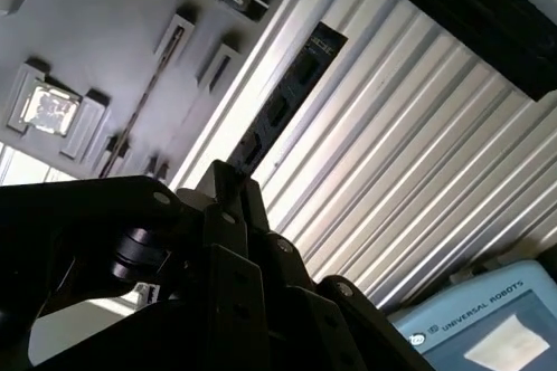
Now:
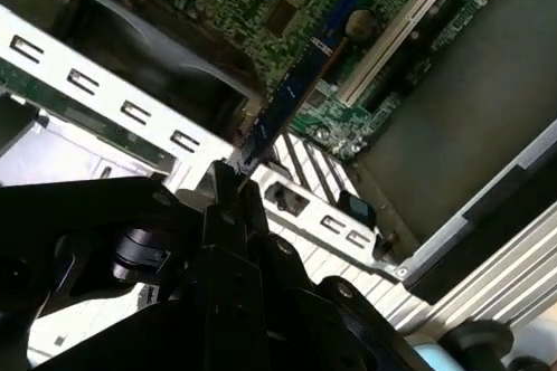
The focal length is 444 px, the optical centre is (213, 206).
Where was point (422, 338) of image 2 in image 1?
[518, 255]
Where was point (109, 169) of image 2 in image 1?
[181, 30]
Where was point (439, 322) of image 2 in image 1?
[533, 240]
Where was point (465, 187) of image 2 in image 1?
out of view
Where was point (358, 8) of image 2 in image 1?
out of view
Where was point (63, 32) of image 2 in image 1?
out of view
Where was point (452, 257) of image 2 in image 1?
out of view
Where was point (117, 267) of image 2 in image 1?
on the gripper
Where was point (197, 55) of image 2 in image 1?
out of view
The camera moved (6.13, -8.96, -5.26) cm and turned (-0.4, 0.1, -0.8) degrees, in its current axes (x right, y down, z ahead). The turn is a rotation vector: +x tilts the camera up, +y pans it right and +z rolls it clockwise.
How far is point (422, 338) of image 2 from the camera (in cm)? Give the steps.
In image 1: (518, 255)
Lens distortion: small
Corrected for the turn = (518, 255) rotated by (0.4, -0.1, 0.8) degrees = (516, 256)
Disparity in x = 516 − 422 = 94 px
Pixels from centre = 516 − 213 = 303 px
Depth = (focal length × move right − pixels from centre × move ahead) ÷ disparity = (444 × 6.13 − 303 × (-5.26)) ÷ 94 = (2721.72 − (-1593.78)) ÷ 94 = 4315.5 ÷ 94 = 45.9 cm
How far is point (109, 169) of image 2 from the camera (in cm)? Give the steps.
In image 1: (181, 30)
Lens distortion: small
Corrected for the turn = (181, 30) rotated by (0.4, -0.1, 0.8) degrees = (183, 26)
Disparity in y = 26 − 169 = -143 px
Pixels from centre = 26 − 206 = -180 px
Depth = (focal length × move down − pixels from centre × move ahead) ÷ disparity = (444 × (-8.96) − (-180) × (-5.26)) ÷ (-143) = (-3978.24 − 946.8) ÷ (-143) = -4925.04 ÷ (-143) = 34.4 cm
